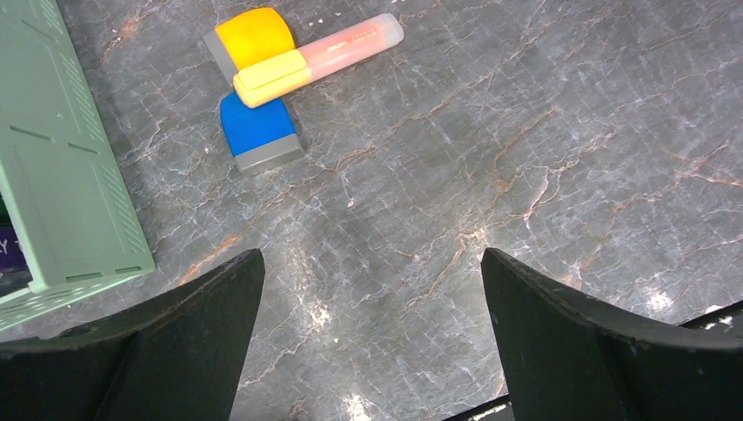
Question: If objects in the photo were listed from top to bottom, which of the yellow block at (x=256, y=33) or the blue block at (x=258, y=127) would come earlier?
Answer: the yellow block

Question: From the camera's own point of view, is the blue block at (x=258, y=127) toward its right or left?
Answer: left

